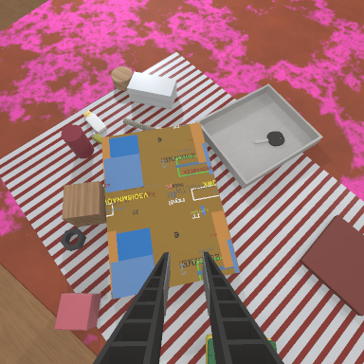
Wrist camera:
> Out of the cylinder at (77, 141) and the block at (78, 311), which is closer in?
the block
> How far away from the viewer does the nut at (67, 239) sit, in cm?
32.2 cm
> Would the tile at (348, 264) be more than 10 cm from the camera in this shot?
yep
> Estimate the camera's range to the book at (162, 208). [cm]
31.2 cm
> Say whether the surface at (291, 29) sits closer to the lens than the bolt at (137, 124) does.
nope
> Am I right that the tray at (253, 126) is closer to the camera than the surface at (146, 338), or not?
nope
